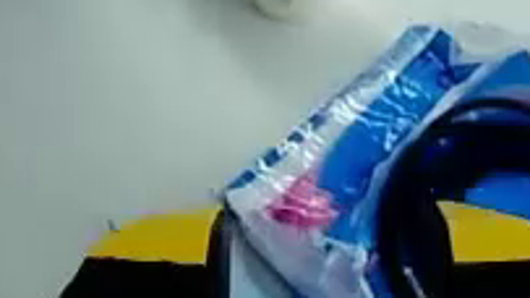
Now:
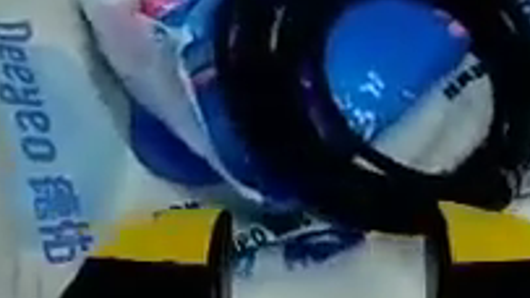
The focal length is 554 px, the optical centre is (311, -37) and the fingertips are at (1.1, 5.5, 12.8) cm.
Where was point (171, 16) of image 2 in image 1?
[331, 224]
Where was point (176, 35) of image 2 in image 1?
[349, 249]
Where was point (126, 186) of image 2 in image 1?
out of view
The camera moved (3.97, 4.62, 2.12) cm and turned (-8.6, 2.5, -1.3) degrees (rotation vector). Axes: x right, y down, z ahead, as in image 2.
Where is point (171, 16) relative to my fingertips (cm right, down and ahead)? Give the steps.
In image 1: (331, 224)
Lens distortion: significant, but it mostly cancels in the depth
Corrected for the turn = (331, 224) rotated by (8.6, -2.5, 1.3) degrees = (302, 128)
Parallax in x = 302 - 171 = 131 px
Pixels from centre = 302 - 311 = -9 px
Depth = (focal length * move right - pixels from centre * move ahead) / parallax = (554 * 3.97 - (-9) * 2.12) / 131 = (2199.38 - (-19.08)) / 131 = 2218.46 / 131 = 16.9 cm
Right of the camera ≈ -4.4 cm
Down from the camera ≈ 1.7 cm
Offset = (right, down, depth) - fingertips = (-4.4, 1.7, 16.9) - (1.1, 5.5, 12.8) = (-5.5, -3.8, 4.1) cm
Is that point where the fingertips would close? no
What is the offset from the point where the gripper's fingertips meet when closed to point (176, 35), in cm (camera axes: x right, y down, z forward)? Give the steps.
In image 1: (349, 249)
Lens distortion: significant, but it mostly cancels in the depth
Corrected for the turn = (349, 249) rotated by (8.6, -2.5, 1.3) degrees = (318, 151)
Parallax in x = 318 - 176 = 142 px
Pixels from centre = 318 - 311 = 7 px
Depth = (focal length * move right - pixels from centre * move ahead) / parallax = (554 * 3.97 - 7 * 2.12) / 142 = (2199.38 - 14.84) / 142 = 2184.54 / 142 = 15.4 cm
Right of the camera = (x - centre x) * depth / focal length = (176 - 311) * 15.4 / 554 = -3.8 cm
Down from the camera = (y - centre y) * depth / focal length = (35 - (-37)) * 15.4 / 554 = 2.0 cm
Offset = (right, down, depth) - fingertips = (-3.8, 2.0, 15.4) - (1.1, 5.5, 12.8) = (-4.9, -3.5, 2.6) cm
Is that point where the fingertips would close? no
